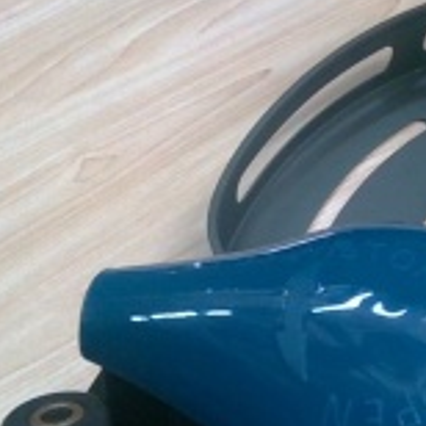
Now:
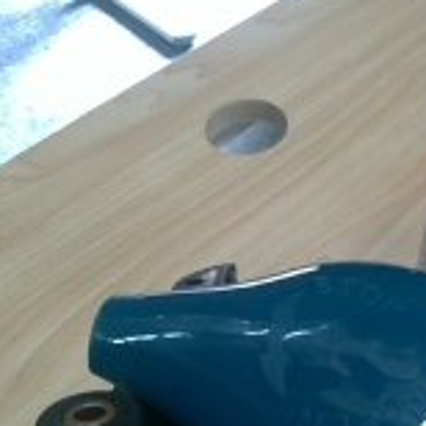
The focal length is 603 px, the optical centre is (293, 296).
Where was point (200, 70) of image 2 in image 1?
out of view
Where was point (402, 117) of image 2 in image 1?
out of view
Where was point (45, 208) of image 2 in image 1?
out of view
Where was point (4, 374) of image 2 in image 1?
[112, 45]
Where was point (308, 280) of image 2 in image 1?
on the gripper
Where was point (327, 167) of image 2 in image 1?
out of view
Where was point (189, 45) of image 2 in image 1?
out of view
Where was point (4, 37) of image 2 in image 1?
out of view
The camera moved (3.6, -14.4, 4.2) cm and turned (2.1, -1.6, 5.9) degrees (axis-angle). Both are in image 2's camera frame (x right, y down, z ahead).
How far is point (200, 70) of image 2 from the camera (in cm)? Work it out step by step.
Match in image 1: out of view, so can't triangulate
Estimated depth ≈ 39.6 cm
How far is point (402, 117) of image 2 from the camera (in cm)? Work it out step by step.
Match in image 1: out of view, so can't triangulate
Estimated depth ≈ 36.1 cm
